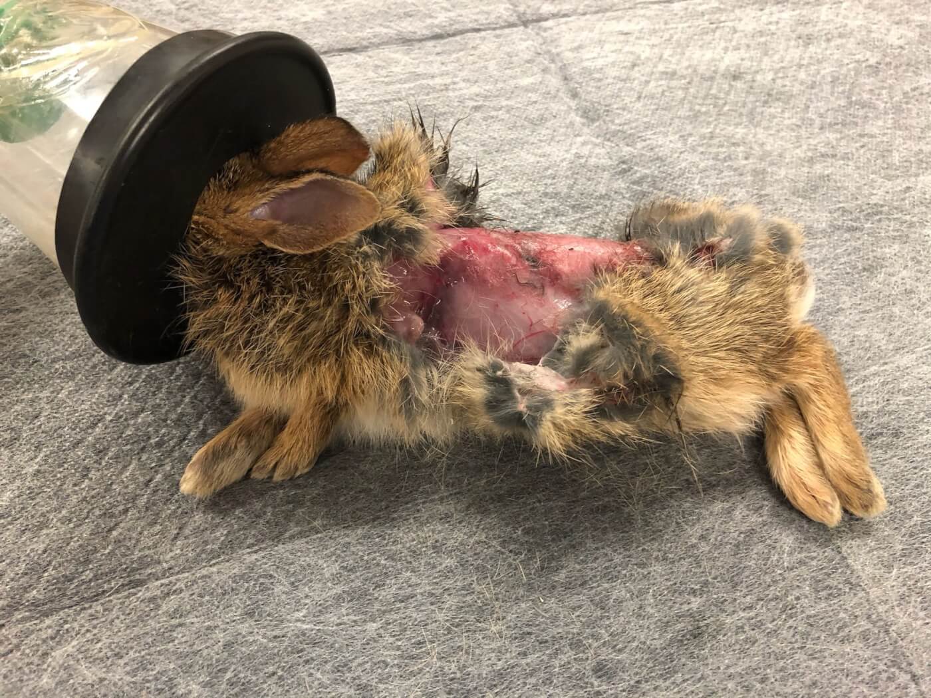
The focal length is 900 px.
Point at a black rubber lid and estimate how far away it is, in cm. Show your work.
Position in the image: (169, 173)
Edge pixels: (83, 318), (253, 34)
Size in the image = sqrt((253 - 83)^2 + (318 - 34)^2) = 331 px
Physical size: about 7.0 cm
Depth = focal length * physical size / size in the image = 900 * 7.0 / 331 = 19.0 cm
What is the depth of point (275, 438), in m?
0.238
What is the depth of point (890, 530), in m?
0.232
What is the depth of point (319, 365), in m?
0.213
